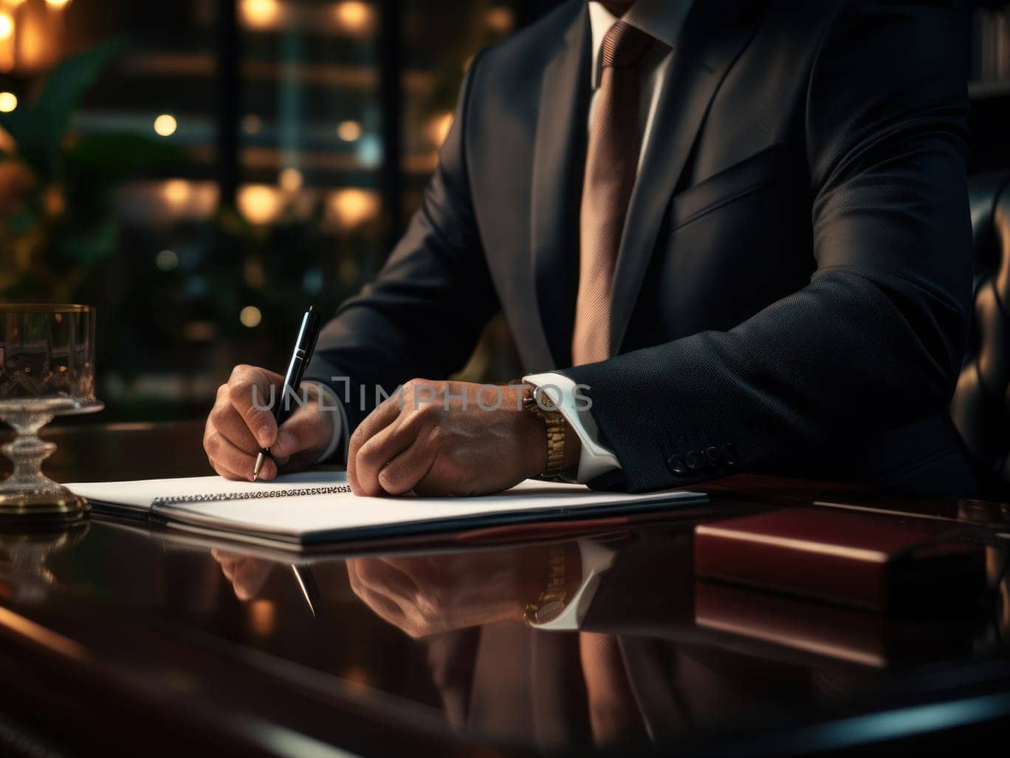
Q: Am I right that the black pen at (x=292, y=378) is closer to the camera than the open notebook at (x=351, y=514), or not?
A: no
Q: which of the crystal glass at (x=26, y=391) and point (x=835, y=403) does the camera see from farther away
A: point (x=835, y=403)
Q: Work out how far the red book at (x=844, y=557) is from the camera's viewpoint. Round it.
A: ~85 centimetres
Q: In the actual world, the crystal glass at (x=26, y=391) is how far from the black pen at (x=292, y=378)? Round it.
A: ~28 centimetres
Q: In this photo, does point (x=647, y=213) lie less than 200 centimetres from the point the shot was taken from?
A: yes
